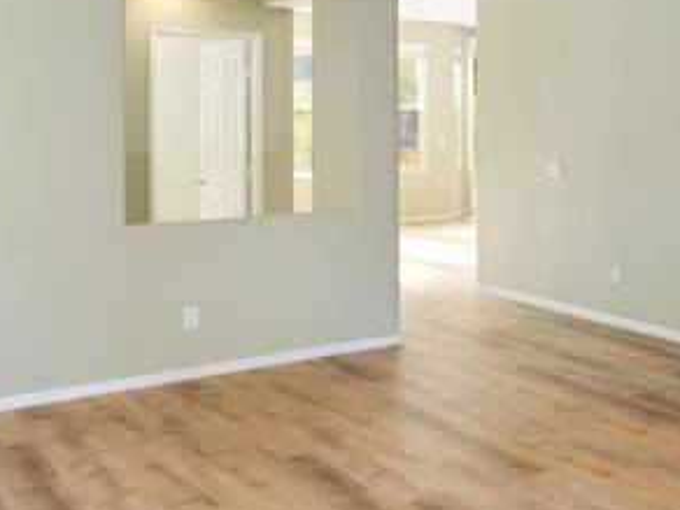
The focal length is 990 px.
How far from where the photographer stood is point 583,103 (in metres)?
6.70

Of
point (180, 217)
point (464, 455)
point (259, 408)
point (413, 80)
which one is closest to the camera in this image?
point (464, 455)

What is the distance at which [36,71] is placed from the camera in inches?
208

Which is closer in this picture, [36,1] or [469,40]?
[36,1]

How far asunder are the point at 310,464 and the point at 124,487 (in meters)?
0.70

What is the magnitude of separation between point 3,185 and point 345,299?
6.54ft

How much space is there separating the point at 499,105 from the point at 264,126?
1.80 m

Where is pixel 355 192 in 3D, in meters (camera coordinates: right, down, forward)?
(0.11, -0.39, 6.20)

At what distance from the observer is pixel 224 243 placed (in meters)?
5.87

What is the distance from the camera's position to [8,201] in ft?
17.5

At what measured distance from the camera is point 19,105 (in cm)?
529

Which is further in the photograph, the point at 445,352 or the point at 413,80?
the point at 413,80

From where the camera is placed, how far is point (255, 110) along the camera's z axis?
7.07 meters

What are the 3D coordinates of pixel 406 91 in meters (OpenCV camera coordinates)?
(0.90, -2.21, 13.41)

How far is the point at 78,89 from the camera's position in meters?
5.38

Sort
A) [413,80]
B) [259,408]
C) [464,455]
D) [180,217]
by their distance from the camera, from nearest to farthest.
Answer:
[464,455] → [259,408] → [180,217] → [413,80]

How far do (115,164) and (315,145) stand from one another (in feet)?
4.90

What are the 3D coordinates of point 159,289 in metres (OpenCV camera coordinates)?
(-0.92, 0.16, 5.73)

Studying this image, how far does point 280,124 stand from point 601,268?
247cm

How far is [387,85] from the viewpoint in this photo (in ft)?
20.3

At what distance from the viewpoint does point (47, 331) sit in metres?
5.49

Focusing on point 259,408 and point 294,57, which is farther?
point 294,57

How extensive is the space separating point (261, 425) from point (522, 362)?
164 centimetres
